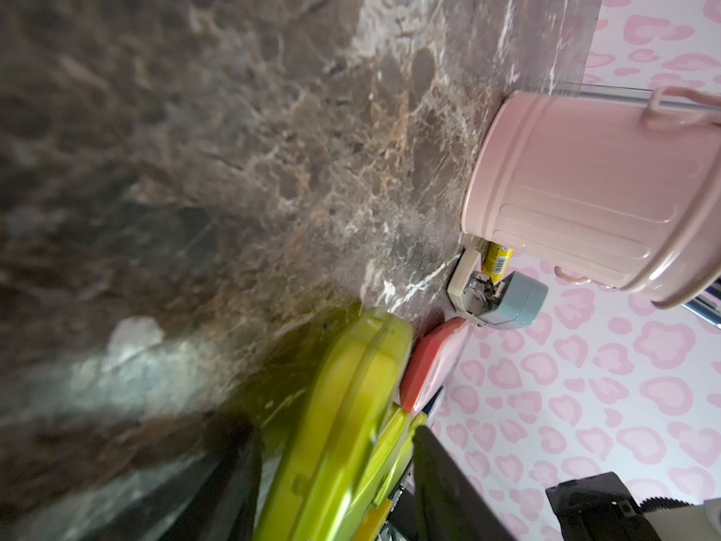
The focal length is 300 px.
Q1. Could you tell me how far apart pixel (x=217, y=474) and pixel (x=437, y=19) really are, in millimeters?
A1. 131

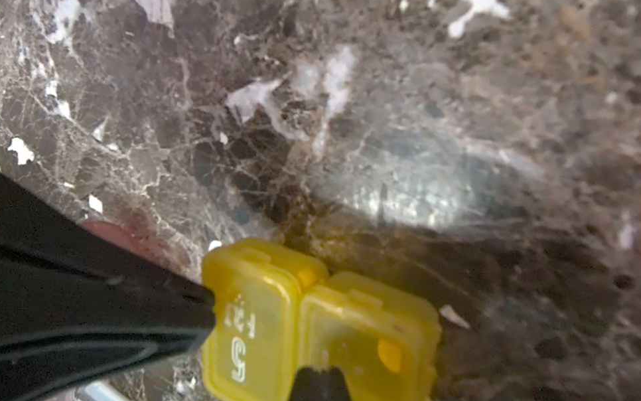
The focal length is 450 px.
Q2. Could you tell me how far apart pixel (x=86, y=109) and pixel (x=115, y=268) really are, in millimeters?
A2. 98

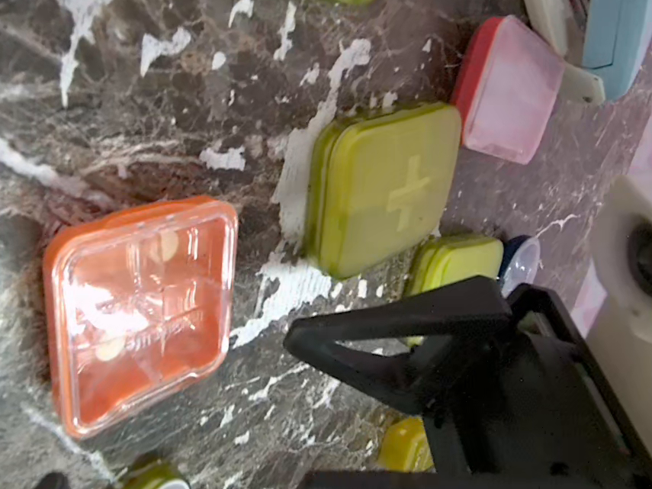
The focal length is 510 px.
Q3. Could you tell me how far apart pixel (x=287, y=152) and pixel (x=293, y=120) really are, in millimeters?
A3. 13

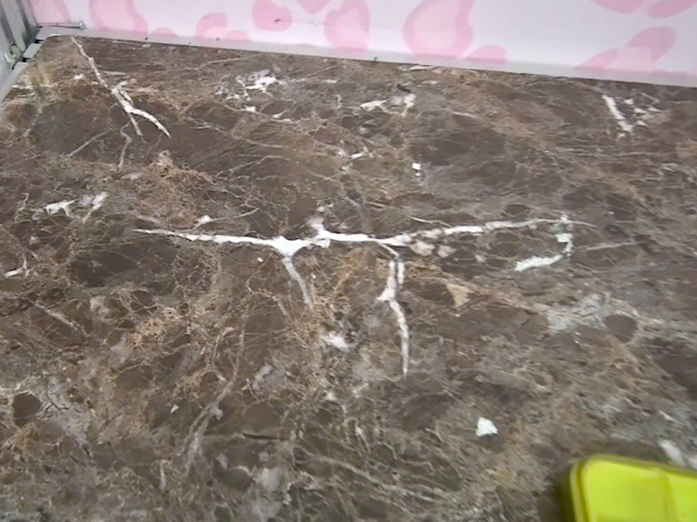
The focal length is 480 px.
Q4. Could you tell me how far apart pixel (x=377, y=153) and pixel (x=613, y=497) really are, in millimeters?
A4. 230

